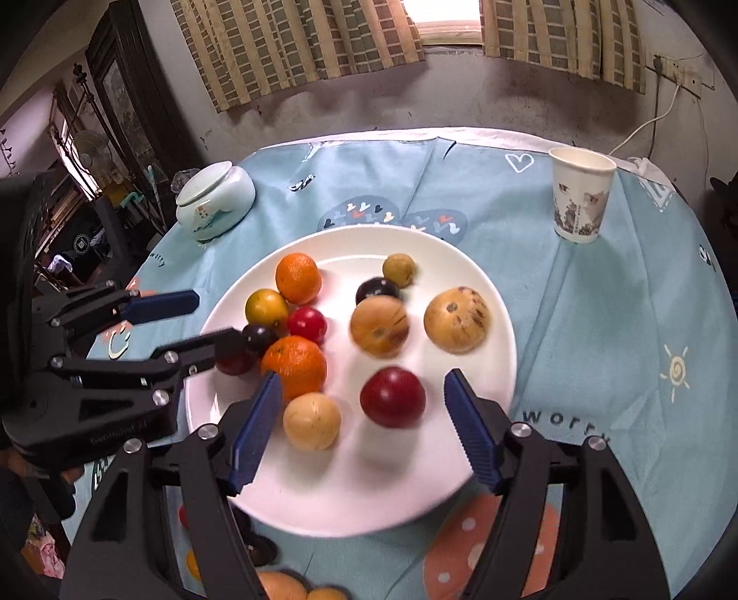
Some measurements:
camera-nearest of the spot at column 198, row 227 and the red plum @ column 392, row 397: The red plum @ column 392, row 397
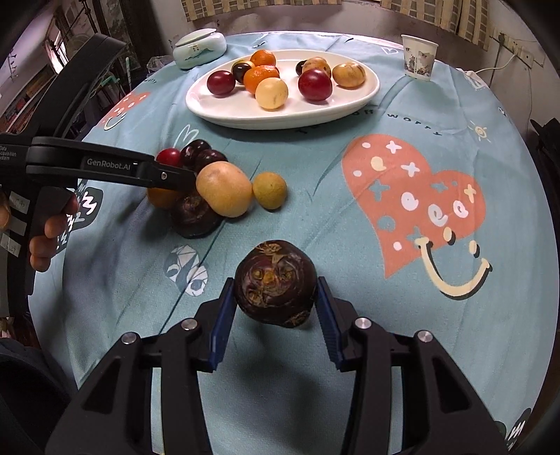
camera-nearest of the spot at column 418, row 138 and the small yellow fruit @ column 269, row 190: The small yellow fruit @ column 269, row 190
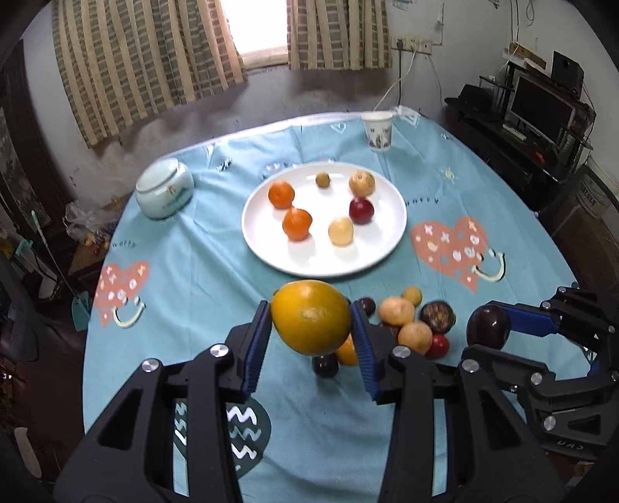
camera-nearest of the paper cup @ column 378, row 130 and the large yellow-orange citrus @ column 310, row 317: The large yellow-orange citrus
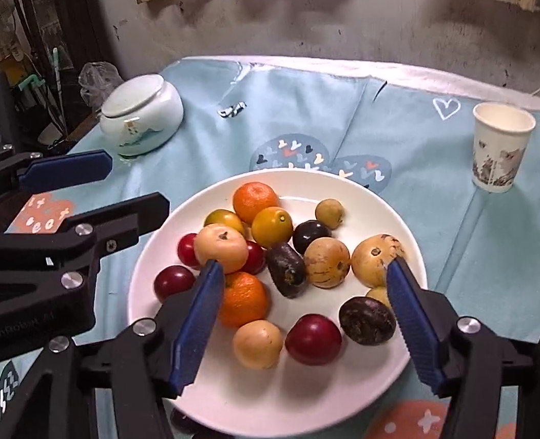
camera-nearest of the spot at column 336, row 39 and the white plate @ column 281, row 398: The white plate @ column 281, row 398
